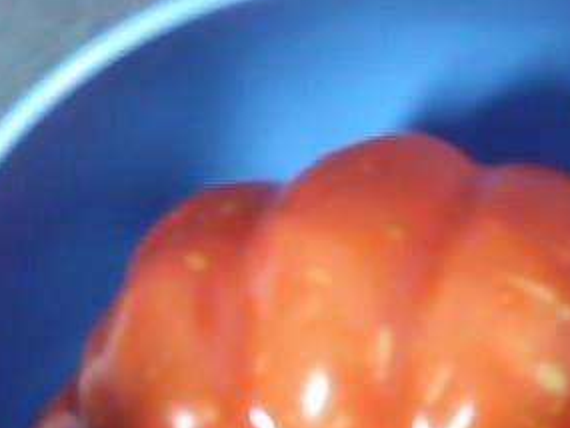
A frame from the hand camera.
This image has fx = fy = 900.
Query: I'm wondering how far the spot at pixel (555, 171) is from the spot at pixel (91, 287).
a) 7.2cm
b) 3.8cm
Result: a) 7.2cm
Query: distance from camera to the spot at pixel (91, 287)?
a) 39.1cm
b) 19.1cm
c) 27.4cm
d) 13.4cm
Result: d) 13.4cm
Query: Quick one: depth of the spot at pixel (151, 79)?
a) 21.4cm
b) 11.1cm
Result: b) 11.1cm
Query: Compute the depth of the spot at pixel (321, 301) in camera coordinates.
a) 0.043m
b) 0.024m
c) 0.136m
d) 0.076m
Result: d) 0.076m
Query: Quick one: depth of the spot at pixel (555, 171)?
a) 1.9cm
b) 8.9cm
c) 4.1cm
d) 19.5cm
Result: b) 8.9cm
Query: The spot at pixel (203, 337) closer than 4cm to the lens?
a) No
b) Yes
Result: a) No
